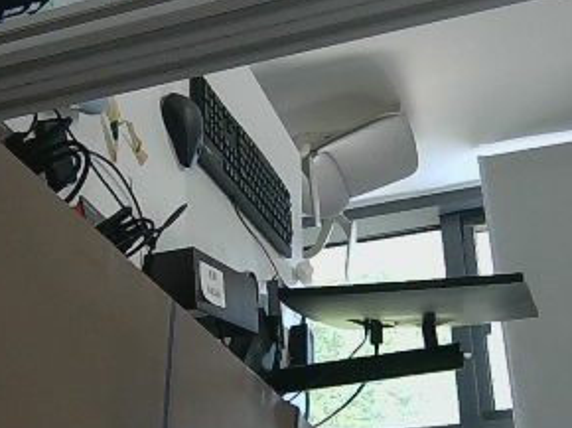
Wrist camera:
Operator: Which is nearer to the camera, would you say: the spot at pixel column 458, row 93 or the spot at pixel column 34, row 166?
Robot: the spot at pixel column 34, row 166
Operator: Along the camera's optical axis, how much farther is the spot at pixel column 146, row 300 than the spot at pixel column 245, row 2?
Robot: 37.2 cm
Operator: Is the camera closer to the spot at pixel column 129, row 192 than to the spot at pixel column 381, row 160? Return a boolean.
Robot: true
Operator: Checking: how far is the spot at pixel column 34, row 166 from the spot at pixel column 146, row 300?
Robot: 16.9 cm
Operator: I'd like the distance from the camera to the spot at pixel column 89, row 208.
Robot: 100.4 cm
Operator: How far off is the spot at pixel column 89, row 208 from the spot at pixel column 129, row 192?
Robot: 12.8 cm
